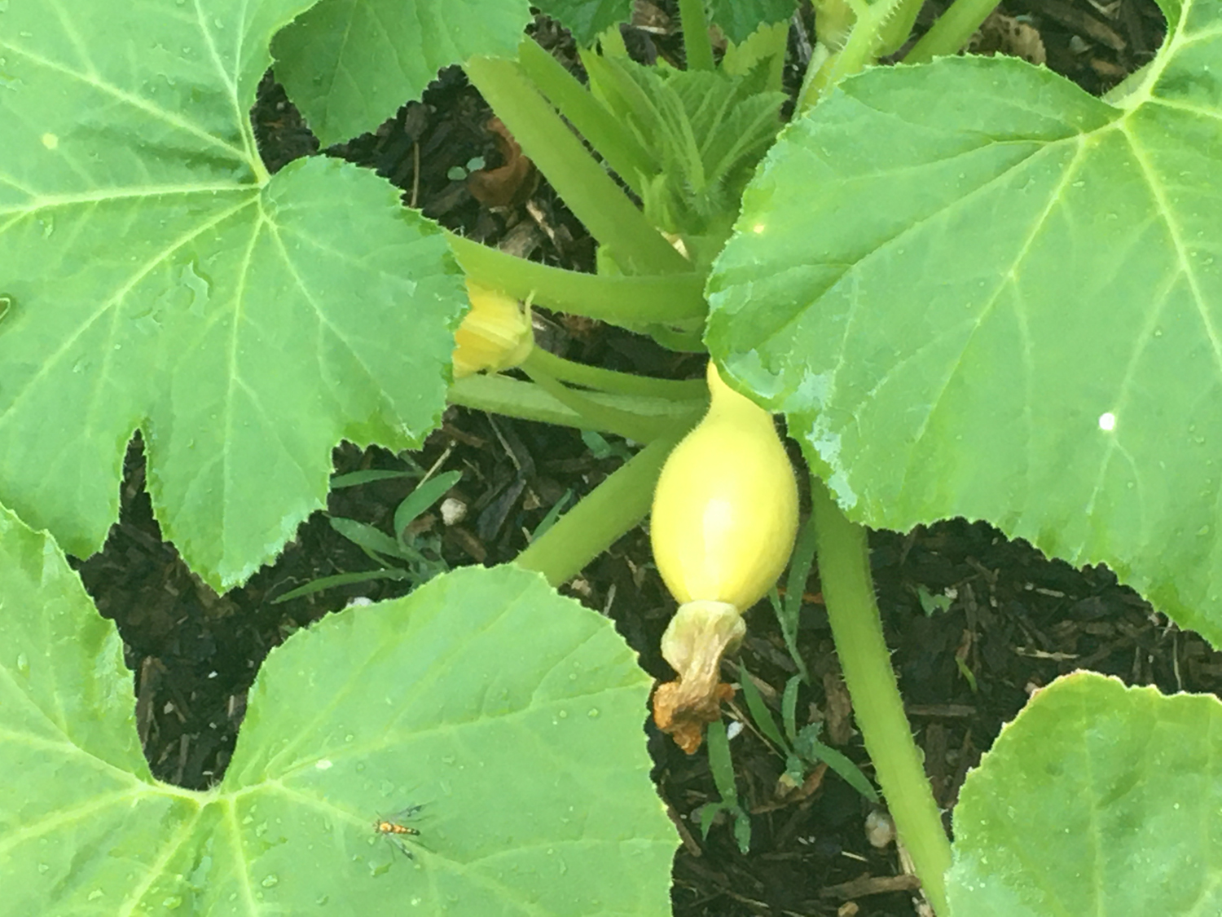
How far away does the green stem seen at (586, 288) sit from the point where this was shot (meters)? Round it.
Looks like 0.67 m.
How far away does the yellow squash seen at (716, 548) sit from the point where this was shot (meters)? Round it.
Looks like 0.65 m.
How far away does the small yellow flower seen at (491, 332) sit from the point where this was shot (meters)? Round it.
Looks like 0.65 m.
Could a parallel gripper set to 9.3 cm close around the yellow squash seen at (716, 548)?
Yes
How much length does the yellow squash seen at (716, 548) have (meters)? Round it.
0.12 m or so.
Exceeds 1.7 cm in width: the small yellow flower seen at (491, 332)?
Yes
